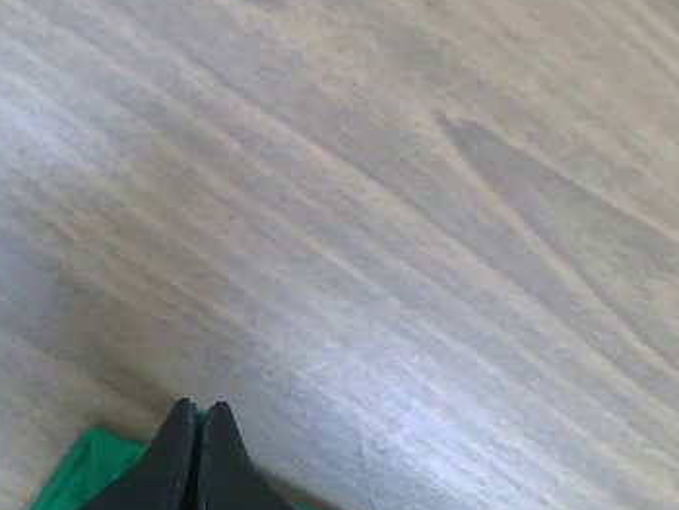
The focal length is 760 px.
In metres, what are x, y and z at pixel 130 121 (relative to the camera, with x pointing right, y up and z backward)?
(-0.051, 0.033, -0.183)

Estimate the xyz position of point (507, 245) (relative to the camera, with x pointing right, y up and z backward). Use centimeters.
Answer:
(4.5, 0.2, -21.5)

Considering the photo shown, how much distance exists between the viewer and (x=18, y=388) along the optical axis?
0.586 feet

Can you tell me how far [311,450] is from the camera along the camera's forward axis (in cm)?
20.2

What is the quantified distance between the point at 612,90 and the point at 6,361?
0.175 m

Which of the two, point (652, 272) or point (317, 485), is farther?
point (652, 272)

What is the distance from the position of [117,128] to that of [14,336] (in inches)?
2.24

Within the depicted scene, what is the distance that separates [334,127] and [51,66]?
0.233 ft

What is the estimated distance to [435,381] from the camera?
0.694ft

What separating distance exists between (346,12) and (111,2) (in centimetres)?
5.8

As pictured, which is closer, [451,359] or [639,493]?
[451,359]

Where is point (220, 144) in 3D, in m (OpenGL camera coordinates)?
(-0.030, 0.027, -0.190)

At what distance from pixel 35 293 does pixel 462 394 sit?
0.386 ft

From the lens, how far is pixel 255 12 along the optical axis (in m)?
0.191

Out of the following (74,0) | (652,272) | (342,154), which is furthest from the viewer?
(652,272)

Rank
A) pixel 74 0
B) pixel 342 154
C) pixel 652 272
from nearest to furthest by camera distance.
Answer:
pixel 74 0
pixel 342 154
pixel 652 272

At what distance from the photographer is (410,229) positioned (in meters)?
0.207

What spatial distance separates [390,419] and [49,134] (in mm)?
116

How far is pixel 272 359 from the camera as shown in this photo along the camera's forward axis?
197 millimetres

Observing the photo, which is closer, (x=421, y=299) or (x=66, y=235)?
(x=66, y=235)

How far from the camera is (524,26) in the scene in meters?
0.212

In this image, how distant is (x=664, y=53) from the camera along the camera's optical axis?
0.225 m

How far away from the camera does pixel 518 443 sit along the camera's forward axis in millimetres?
220
